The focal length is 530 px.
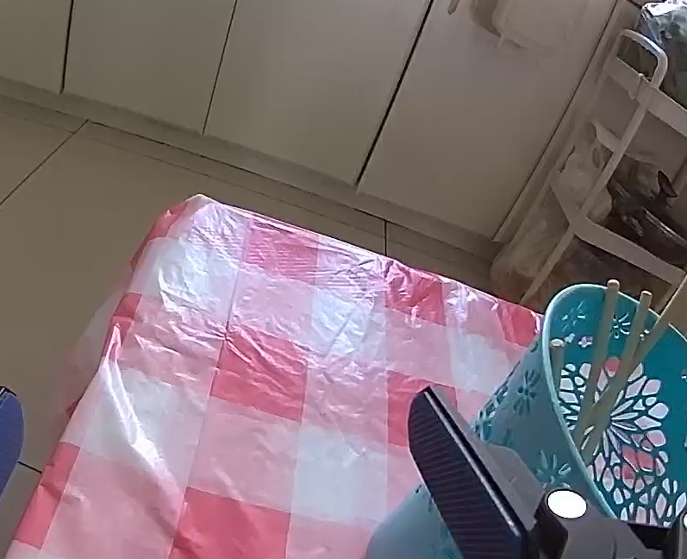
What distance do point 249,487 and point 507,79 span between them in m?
0.996

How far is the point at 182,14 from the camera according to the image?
3.137ft

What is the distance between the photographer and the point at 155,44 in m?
0.998

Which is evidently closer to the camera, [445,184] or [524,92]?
[524,92]

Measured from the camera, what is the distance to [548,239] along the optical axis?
1.025 metres

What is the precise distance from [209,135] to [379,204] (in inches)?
16.62

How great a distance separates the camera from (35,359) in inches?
26.65

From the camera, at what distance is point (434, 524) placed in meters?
0.195

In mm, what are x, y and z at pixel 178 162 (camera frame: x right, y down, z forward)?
(-372, -269, 1152)

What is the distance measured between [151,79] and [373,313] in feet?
3.049

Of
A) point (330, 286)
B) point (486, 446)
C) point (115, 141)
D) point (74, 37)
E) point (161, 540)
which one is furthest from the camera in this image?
point (115, 141)

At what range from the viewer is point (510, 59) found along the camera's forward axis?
983 millimetres

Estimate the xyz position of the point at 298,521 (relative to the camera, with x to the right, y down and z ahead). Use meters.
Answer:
(-0.017, 0.121, 0.246)

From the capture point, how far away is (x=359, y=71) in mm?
1027

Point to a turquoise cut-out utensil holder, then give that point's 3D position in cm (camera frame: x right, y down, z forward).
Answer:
[614,448], at (13.5, 8.0, 22.4)

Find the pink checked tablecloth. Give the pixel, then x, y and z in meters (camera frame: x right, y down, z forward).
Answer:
(217,465), at (-0.059, 0.094, 0.249)

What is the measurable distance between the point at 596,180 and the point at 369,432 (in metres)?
0.807

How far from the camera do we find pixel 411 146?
1128 millimetres

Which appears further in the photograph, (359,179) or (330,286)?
(359,179)
